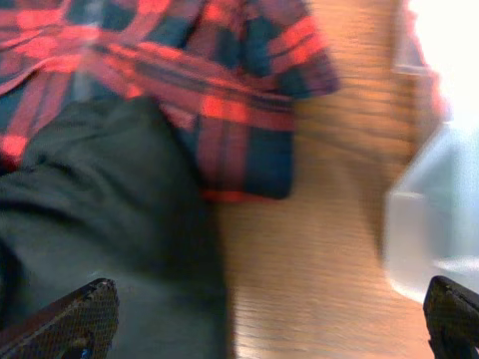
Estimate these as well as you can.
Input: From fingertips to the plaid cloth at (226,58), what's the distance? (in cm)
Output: 17.1 centimetres
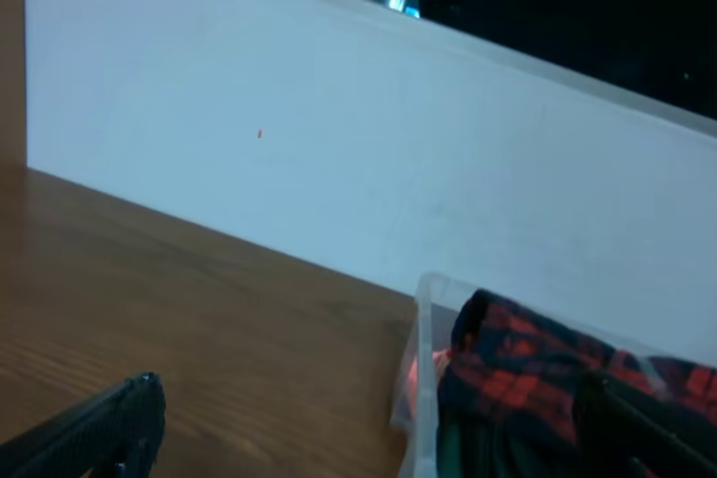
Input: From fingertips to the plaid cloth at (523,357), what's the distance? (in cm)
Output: 26.7 centimetres
